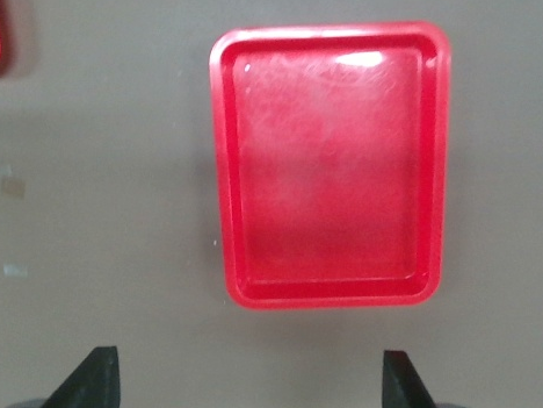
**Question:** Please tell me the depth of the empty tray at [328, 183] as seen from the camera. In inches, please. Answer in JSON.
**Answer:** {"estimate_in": 21.6}

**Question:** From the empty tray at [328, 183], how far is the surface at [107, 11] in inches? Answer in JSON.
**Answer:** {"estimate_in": 12.8}

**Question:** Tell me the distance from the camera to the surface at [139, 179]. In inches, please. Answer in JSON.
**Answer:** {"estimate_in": 22.1}

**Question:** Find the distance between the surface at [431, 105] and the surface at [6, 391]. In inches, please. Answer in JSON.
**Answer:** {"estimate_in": 27.2}

